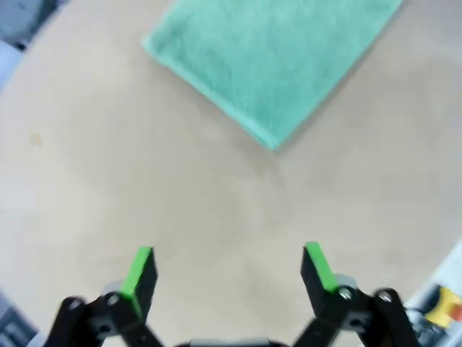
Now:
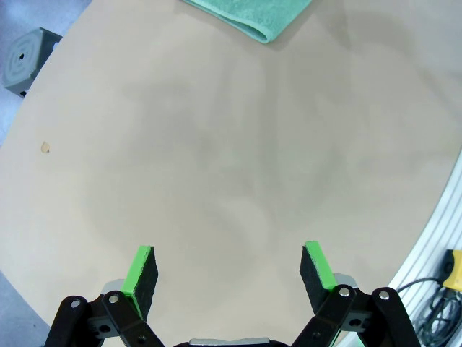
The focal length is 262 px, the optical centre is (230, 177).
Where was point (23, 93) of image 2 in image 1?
[20, 46]
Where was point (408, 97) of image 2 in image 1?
[450, 150]
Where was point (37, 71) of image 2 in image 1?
[36, 24]
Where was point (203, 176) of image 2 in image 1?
[228, 208]
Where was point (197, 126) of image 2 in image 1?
[229, 148]
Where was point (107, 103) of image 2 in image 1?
[118, 98]
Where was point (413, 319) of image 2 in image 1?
hidden
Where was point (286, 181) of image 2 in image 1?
[317, 225]
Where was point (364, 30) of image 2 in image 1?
[425, 66]
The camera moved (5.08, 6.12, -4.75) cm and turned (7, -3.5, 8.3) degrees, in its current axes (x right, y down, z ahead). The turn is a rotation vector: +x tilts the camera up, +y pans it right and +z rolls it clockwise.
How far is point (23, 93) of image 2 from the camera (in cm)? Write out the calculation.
Same point in image 1: (20, 46)
Lens distortion: too large to triangulate
Estimated depth ≈ 93.2 cm
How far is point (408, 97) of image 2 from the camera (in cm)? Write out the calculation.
Same point in image 1: (450, 150)
Lens distortion: too large to triangulate
Estimated depth ≈ 28.7 cm
